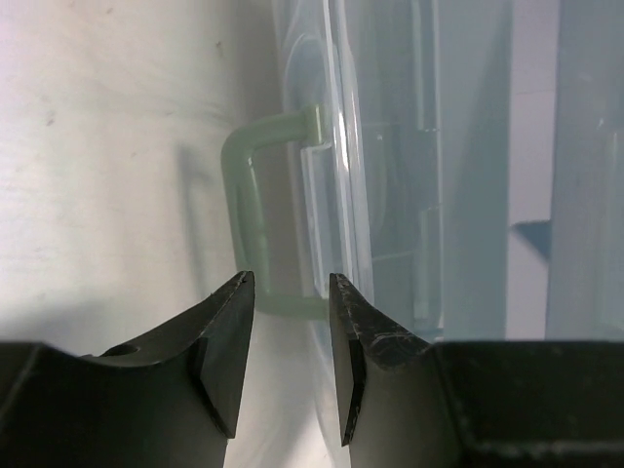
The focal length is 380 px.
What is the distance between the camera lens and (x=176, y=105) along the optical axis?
225 mm

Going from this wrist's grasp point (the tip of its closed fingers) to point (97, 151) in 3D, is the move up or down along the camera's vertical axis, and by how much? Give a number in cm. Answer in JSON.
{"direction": "up", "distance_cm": 5.7}

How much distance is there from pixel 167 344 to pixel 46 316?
112 mm

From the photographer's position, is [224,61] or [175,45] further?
[224,61]

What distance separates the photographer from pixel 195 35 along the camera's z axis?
9.42 inches

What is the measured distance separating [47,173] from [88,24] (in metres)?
0.073

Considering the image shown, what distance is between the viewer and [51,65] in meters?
0.158

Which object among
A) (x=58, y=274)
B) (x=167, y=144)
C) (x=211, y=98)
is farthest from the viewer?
(x=211, y=98)

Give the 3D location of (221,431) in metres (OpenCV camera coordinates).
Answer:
(-0.021, 0.048, 0.095)

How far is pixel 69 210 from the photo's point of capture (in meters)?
0.166

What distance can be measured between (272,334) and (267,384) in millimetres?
42

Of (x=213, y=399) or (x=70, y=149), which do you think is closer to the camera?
(x=213, y=399)

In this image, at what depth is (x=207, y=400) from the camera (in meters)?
0.081

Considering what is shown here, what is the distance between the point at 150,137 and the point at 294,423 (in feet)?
0.973

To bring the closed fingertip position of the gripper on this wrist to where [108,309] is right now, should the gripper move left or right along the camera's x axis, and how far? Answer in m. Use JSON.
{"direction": "left", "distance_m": 0.089}

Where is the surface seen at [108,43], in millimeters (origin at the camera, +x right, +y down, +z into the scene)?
(-95, -94, 183)

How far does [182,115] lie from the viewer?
0.229 metres

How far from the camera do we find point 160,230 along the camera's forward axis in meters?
0.214

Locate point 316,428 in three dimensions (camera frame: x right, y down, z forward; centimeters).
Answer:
(1.3, 21.1, 42.0)

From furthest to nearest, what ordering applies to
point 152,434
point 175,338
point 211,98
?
point 211,98, point 175,338, point 152,434

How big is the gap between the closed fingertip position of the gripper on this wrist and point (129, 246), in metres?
0.097

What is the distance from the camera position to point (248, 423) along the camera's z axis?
0.973 feet

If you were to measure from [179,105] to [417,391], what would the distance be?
22.6cm

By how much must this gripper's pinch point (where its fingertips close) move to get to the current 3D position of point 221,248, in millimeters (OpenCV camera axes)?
(-52, -10, 115)

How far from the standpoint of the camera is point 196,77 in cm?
24.0

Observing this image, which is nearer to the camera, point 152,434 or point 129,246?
point 152,434
